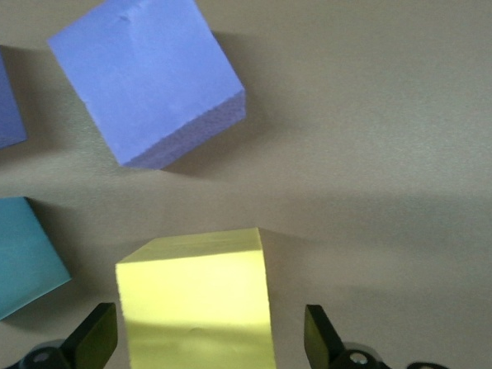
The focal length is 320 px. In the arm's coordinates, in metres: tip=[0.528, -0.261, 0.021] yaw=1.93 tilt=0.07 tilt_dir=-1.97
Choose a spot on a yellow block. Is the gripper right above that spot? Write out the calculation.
Yellow block: pixel (199, 317)
Spot straight below the gripper: (210, 322)
Offset right in the picture ~ 0.000 m
Offset up in the picture ~ 0.016 m
Picture right, in the arm's axes = (cos(yaw), sin(yaw)) = (cos(1.93), sin(1.93)) = (-0.352, 0.936)
Picture up, in the arm's axes = (-sin(yaw), cos(yaw)) = (-0.936, -0.352)
Move = offset right * picture right + offset up * picture up = 0.000 * (-0.352, 0.936) + 0.016 * (-0.936, -0.352) = (-0.015, -0.006) m
New position = tip + move = (0.528, -0.261) + (-0.015, -0.006) = (0.513, -0.267) m
Length of the move = sqrt((-0.015)**2 + (-0.006)**2) = 0.016 m
Lined up (within 0.02 m)? 0.016 < 0.02, so yes
